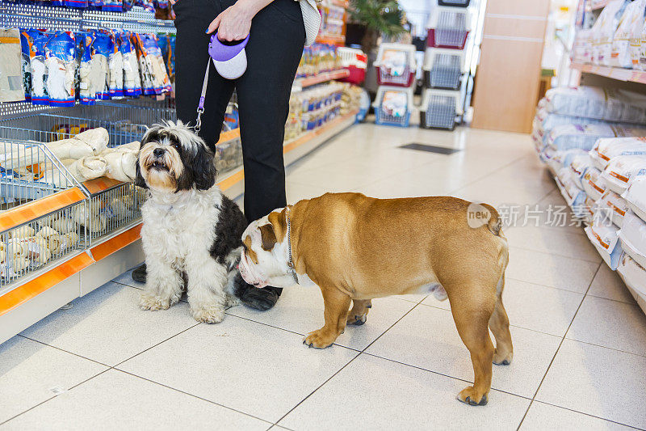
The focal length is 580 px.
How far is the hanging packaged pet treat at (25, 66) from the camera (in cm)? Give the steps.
Opposite edges: (23, 30), (28, 101)
Real span ~ 29.5 cm
Span in the image = sqrt((28 - 23)**2 + (101 - 30)**2) = 71 px
Distance = focal length * real span / span in the image = 580 * 29.5 / 71 = 241.0 cm
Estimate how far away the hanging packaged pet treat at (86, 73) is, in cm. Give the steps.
Opposite edges: (84, 33), (87, 104)
Real span ~ 31.8 cm
Span in the image = sqrt((87 - 84)**2 + (104 - 33)**2) = 71 px
Distance = focal length * real span / span in the image = 580 * 31.8 / 71 = 259.8 cm
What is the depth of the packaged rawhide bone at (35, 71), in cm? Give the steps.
Opposite edges: (33, 29), (44, 105)
Real span ~ 31.8 cm
Span in the image = sqrt((44 - 33)**2 + (105 - 29)**2) = 77 px
Distance = focal length * real span / span in the image = 580 * 31.8 / 77 = 239.5 cm
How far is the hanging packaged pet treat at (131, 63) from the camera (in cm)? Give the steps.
Opposite edges: (127, 31), (132, 96)
Real span ~ 30.8 cm
Span in the image = sqrt((132 - 127)**2 + (96 - 31)**2) = 65 px
Distance = focal length * real span / span in the image = 580 * 30.8 / 65 = 274.8 cm
